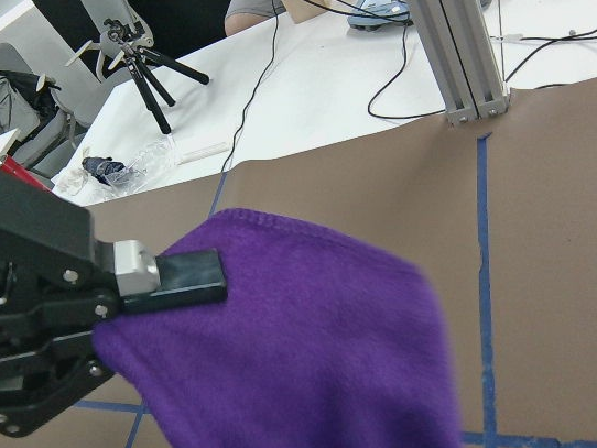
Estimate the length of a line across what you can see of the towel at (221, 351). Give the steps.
Physical size: about 13.8 cm
Edge pixels: (96, 351), (447, 351)
Size in the image = 447 - 96 = 351 px
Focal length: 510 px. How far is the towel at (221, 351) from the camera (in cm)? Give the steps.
Depth = focal length * physical size / size in the image = 510 * 13.8 / 351 = 20.1 cm
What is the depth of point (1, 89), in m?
2.881
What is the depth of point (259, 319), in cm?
20.1
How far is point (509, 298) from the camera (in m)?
0.468
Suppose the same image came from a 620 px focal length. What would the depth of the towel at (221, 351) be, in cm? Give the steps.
Depth = focal length * physical size / size in the image = 620 * 13.8 / 351 = 24.4 cm
